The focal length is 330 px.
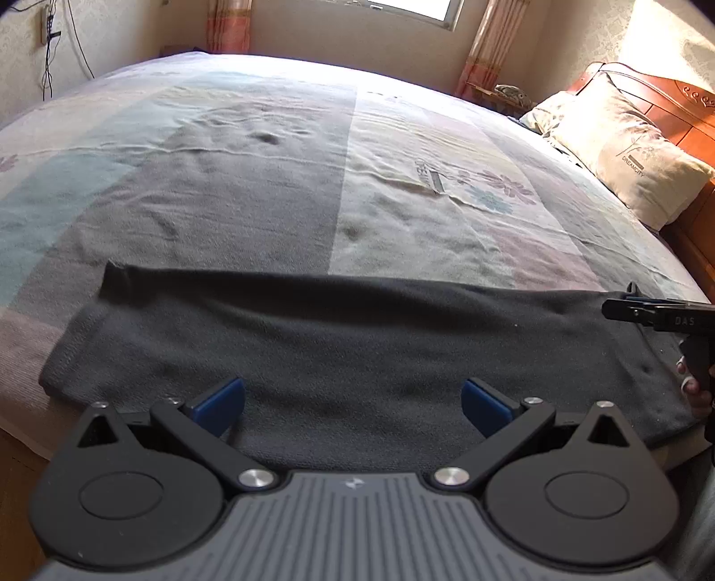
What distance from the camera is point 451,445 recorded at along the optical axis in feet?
0.523

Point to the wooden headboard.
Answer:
[679, 107]

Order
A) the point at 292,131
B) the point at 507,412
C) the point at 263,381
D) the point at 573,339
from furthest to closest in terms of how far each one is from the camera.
the point at 292,131 > the point at 573,339 > the point at 263,381 > the point at 507,412

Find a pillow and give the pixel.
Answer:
[625, 147]

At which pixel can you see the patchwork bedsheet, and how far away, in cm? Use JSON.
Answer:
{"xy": [402, 180], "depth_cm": 38.0}

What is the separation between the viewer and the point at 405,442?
0.517 feet

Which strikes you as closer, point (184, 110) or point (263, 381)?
point (263, 381)

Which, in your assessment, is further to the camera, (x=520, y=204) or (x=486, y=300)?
(x=520, y=204)

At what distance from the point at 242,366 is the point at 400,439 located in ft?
0.298

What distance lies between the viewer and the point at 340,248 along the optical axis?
0.866 ft

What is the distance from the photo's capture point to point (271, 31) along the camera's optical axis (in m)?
1.793

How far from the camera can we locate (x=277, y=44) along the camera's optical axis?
187.1 centimetres

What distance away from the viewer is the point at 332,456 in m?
0.145

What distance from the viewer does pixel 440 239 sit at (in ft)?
1.006

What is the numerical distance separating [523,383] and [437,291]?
88 millimetres

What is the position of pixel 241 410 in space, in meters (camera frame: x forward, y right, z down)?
(0.124, -0.045, 0.044)

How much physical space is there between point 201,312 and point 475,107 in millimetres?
1562

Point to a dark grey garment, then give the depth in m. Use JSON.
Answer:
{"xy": [358, 340], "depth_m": 0.196}

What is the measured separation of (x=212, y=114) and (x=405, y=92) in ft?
2.457

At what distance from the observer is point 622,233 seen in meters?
0.554

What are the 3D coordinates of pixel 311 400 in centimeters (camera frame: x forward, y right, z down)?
(16.5, -2.2, 5.0)
